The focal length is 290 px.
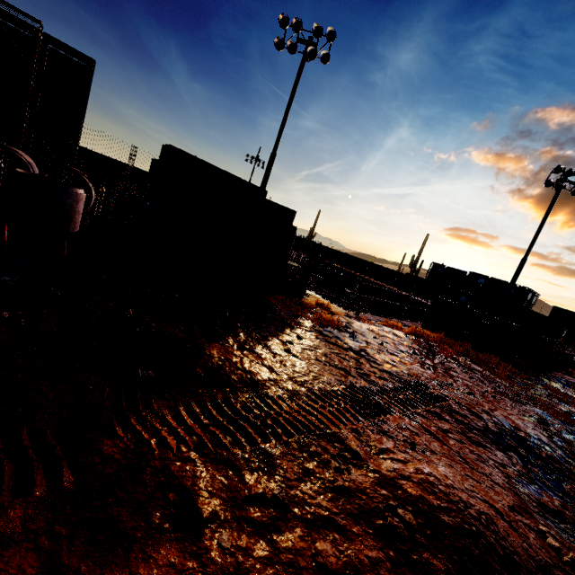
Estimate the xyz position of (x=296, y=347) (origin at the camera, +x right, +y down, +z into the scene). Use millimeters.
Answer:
(170, 1190, 5727)

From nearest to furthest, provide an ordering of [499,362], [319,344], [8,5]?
[319,344], [499,362], [8,5]

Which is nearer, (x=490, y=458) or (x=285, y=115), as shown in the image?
(x=490, y=458)

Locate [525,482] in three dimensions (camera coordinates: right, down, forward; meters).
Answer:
(3.25, 2.68, 3.94)

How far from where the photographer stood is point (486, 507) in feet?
9.12

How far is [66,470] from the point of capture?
2012 millimetres

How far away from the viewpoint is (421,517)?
94.7 inches

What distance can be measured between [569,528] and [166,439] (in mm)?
4698

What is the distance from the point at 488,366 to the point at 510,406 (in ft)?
13.6

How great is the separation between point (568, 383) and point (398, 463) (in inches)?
623

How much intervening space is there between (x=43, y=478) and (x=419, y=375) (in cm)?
659

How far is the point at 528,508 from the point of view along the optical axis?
3.38 meters

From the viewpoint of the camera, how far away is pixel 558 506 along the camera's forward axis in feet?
12.3

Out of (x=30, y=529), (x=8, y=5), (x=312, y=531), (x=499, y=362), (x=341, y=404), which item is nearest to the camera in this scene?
(x=30, y=529)

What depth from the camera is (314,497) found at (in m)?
2.40

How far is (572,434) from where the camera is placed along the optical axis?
673cm

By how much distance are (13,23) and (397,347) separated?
4004 centimetres

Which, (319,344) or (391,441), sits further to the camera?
(319,344)

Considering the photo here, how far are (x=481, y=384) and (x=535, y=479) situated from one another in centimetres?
423

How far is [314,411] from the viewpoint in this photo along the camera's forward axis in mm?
3656

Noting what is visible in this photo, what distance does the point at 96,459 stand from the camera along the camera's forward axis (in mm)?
2146

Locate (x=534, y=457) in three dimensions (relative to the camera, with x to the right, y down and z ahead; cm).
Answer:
(409, 282, 477)
